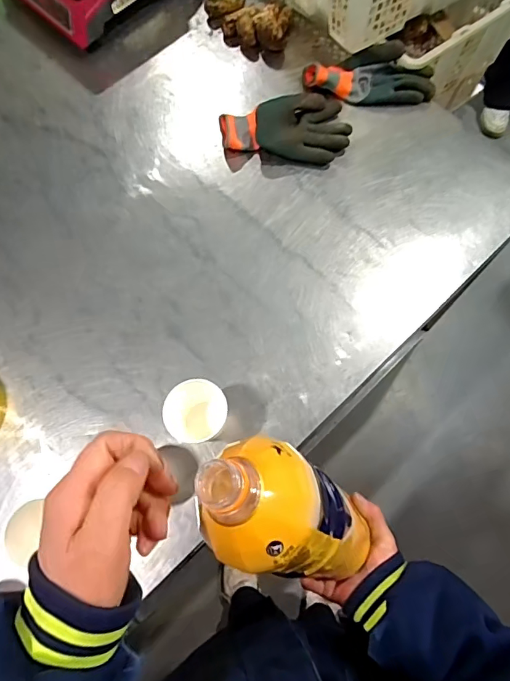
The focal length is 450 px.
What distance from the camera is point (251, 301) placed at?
64.0cm

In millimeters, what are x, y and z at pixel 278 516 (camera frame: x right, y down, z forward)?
(14, 109, 275)

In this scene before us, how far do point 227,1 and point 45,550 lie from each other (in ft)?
3.00

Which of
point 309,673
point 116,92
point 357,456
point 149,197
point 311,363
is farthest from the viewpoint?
point 357,456

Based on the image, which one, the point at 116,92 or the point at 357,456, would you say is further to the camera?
the point at 357,456

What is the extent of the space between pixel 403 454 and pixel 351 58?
982 millimetres

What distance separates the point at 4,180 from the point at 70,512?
68.8 cm

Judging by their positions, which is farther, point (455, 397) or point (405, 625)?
point (455, 397)

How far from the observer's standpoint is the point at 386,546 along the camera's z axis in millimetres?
461

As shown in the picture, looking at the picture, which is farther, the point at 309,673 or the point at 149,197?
the point at 149,197

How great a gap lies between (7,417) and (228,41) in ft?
2.38

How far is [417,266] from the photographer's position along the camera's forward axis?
646 mm

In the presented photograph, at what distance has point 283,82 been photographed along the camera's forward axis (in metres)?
0.75

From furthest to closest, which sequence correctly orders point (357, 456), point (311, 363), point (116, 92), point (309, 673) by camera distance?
point (357, 456) > point (116, 92) > point (311, 363) > point (309, 673)

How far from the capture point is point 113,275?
66.1 centimetres

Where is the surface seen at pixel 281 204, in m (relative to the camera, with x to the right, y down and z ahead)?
(0.041, -0.207, 0.678)

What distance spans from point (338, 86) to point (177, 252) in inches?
14.89

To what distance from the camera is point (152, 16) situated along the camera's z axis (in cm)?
83.4

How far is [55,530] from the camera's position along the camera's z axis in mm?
234

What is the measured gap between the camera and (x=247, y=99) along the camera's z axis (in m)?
0.75

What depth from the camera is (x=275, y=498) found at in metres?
0.28

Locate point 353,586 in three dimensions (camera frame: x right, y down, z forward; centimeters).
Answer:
(10.4, 25.8, 46.9)

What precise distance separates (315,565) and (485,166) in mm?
642
